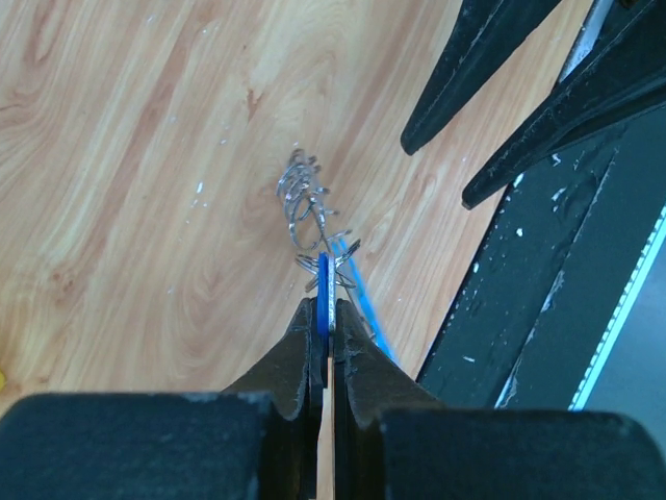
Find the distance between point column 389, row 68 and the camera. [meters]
0.342 meters
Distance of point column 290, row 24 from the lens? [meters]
0.336 meters
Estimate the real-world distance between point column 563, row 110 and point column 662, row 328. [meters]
0.332 meters
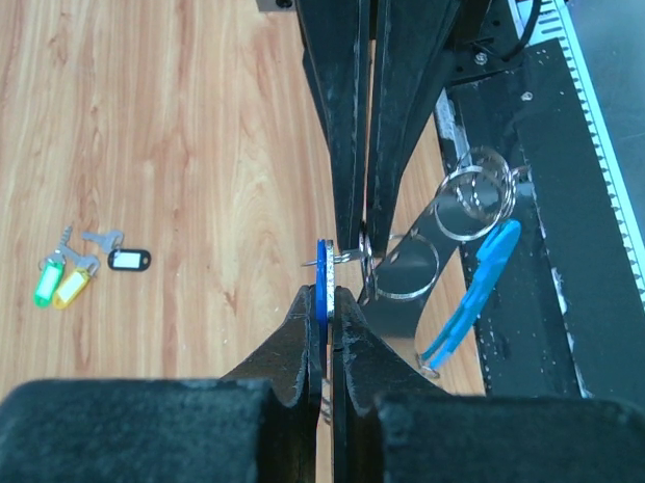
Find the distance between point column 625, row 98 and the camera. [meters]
0.365 meters
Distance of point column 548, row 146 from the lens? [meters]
0.369 meters
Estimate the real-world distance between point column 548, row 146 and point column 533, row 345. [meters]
0.164 meters
